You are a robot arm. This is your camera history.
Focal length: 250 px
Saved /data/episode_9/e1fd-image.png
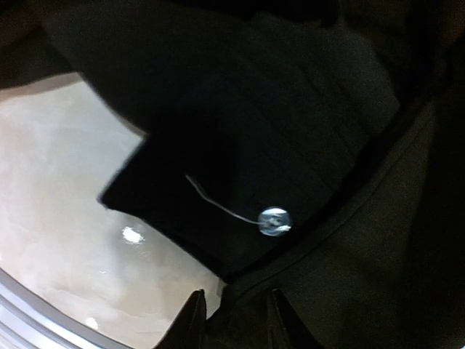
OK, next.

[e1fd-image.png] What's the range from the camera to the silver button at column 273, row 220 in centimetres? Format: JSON {"value_cm": 9.1}
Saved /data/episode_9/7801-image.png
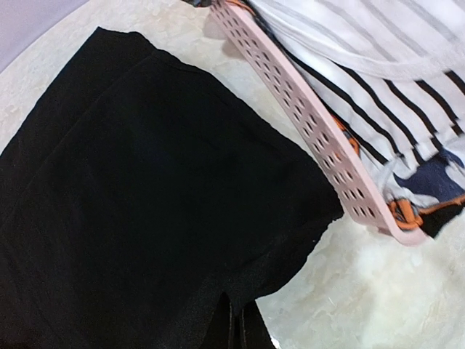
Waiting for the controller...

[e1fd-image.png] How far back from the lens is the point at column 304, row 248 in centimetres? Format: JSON {"value_cm": 9.7}
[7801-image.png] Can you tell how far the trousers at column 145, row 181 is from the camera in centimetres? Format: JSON {"value_cm": 21.9}
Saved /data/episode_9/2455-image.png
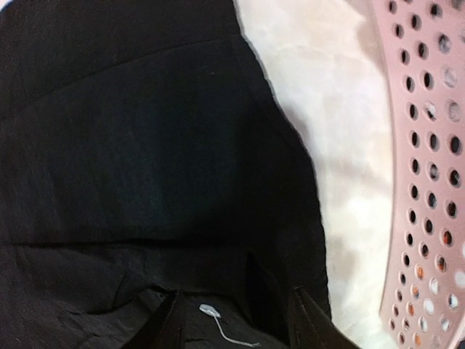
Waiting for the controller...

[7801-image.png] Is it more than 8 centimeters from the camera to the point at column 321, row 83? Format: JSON {"value": true}
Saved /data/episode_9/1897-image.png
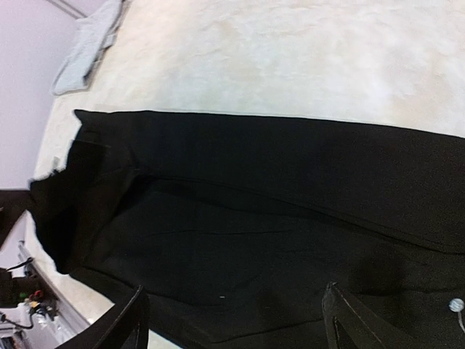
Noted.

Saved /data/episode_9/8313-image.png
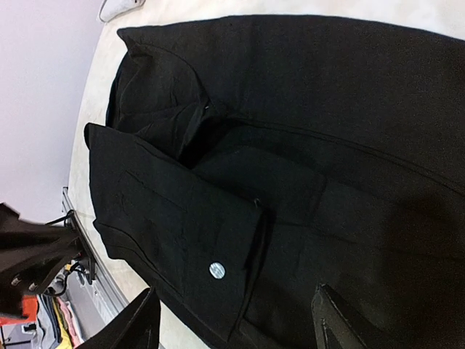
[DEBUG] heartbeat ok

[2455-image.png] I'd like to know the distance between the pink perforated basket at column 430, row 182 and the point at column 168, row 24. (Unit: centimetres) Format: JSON {"value_cm": 15.9}
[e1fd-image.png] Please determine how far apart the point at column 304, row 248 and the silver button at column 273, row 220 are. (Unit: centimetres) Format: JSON {"value_cm": 2.1}
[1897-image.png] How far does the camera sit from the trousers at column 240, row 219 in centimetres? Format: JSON {"value_cm": 23.2}
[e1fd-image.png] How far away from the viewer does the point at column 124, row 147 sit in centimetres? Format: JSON {"value_cm": 9.2}
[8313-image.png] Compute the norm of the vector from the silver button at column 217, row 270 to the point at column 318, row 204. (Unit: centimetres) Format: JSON {"value_cm": 8.5}
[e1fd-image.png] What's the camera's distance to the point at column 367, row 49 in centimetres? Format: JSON {"value_cm": 8.7}
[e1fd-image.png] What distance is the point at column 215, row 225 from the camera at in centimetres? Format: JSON {"value_cm": 8.9}
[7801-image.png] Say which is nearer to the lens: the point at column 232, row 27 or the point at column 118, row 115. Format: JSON {"value": "point at column 232, row 27"}
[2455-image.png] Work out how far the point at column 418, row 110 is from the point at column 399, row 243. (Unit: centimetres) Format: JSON {"value_cm": 8.4}
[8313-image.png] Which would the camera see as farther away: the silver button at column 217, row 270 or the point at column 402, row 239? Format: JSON {"value": "silver button at column 217, row 270"}
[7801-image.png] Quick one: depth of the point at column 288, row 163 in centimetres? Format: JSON {"value_cm": 20.8}
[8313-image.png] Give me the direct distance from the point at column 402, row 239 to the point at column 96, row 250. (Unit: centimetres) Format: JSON {"value_cm": 43.8}
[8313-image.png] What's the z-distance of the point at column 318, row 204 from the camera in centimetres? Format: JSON {"value_cm": 13.0}
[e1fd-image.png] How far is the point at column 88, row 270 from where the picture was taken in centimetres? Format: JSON {"value_cm": 9.7}
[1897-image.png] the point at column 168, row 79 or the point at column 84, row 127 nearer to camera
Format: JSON {"value": "point at column 168, row 79"}
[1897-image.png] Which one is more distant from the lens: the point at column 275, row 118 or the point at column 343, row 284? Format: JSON {"value": "point at column 275, row 118"}
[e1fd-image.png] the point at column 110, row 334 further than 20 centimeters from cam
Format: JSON {"value": false}
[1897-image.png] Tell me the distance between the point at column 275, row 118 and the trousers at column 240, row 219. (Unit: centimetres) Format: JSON {"value_cm": 10.3}
